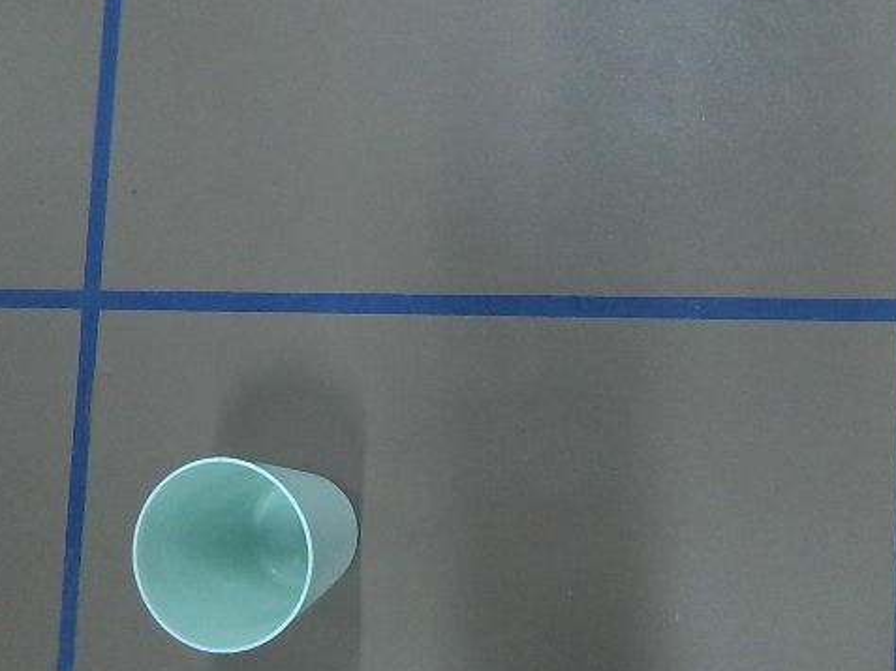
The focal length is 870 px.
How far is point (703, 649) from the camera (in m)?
0.391
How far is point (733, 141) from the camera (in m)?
0.399
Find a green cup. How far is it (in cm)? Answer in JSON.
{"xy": [241, 542], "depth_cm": 42.3}
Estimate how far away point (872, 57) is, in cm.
39.0
